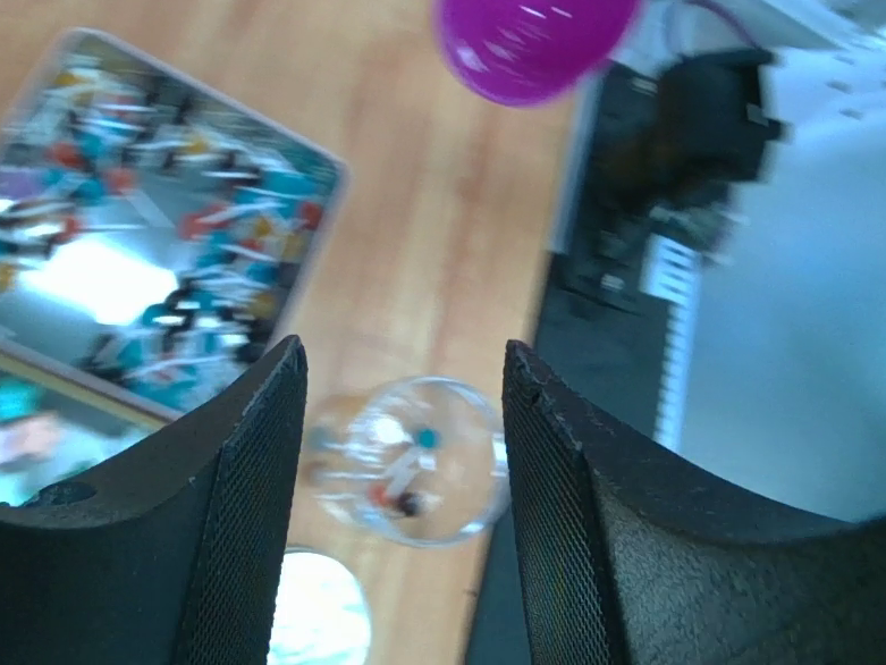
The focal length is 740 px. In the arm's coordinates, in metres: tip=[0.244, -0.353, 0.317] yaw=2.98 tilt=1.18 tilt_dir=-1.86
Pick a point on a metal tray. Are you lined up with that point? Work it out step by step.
Metal tray: at (120, 246)
Spot straight below the gripper: (238, 435)
Offset right in the picture ≈ -0.075 m
Offset up in the picture ≈ 0.101 m
Picture right, in the arm's axes = (cos(yaw), sin(yaw)) = (cos(2.98), sin(2.98)) = (-0.987, 0.161)
Picture up, in the arm's axes = (-sin(yaw), cos(yaw)) = (-0.161, -0.987)
Move = offset right × picture right + offset up × picture up = -0.075 × (-0.987, 0.161) + 0.101 × (-0.161, -0.987) = (0.058, -0.112) m
Goal = tip + move = (0.244, -0.353) + (0.058, -0.112) = (0.302, -0.465) m
Length of the move = √(0.058² + (-0.112)²) = 0.126 m
Lined up (within 0.02 m)? 0.126 ≥ 0.02, so no
